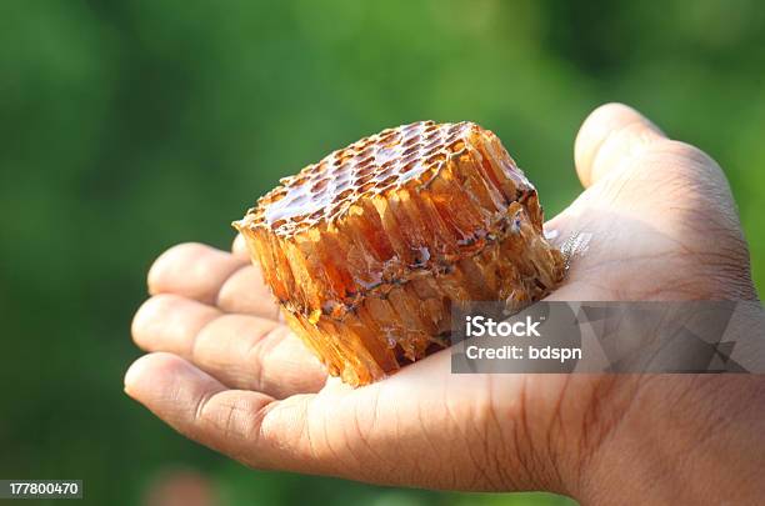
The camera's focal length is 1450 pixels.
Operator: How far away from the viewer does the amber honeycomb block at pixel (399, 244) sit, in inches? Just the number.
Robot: 13.5
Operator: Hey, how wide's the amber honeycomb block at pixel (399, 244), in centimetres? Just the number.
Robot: 6.7
